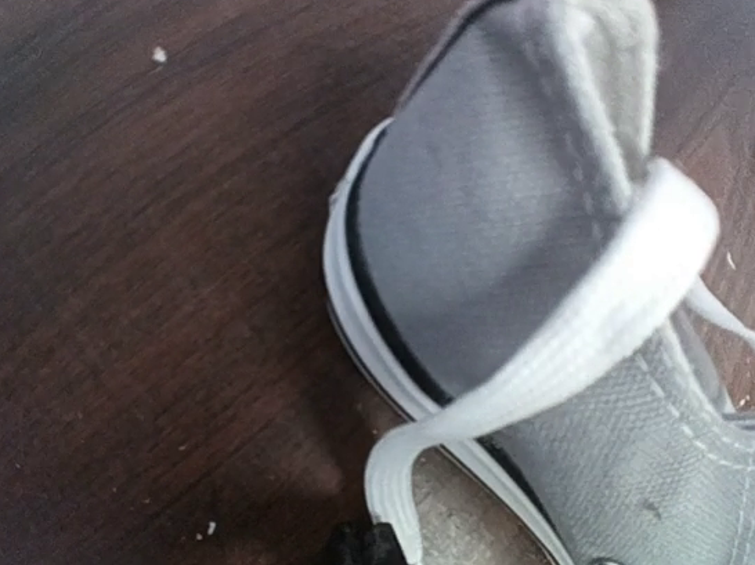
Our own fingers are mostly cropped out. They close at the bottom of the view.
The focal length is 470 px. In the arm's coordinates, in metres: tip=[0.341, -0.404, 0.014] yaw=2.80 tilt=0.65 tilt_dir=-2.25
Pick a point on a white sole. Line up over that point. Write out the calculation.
White sole: pixel (365, 344)
Spot straight below the gripper: (358, 538)
Offset right in the picture ≈ -0.004 m
Offset up in the picture ≈ 0.042 m
Picture right, in the arm's axes = (cos(yaw), sin(yaw)) = (cos(2.80), sin(2.80)) = (-0.942, 0.335)
Picture up, in the arm's axes = (-sin(yaw), cos(yaw)) = (-0.335, -0.942)
Move = offset right × picture right + offset up × picture up = -0.004 × (-0.942, 0.335) + 0.042 × (-0.335, -0.942) = (-0.010, -0.041) m
Target = tip + move = (0.341, -0.404) + (-0.010, -0.041) = (0.331, -0.445) m
Distance to move = √((-0.010)² + (-0.041)²) = 0.042 m
Lined up before moving (within 0.02 m)? 0.042 ≥ 0.02, so no
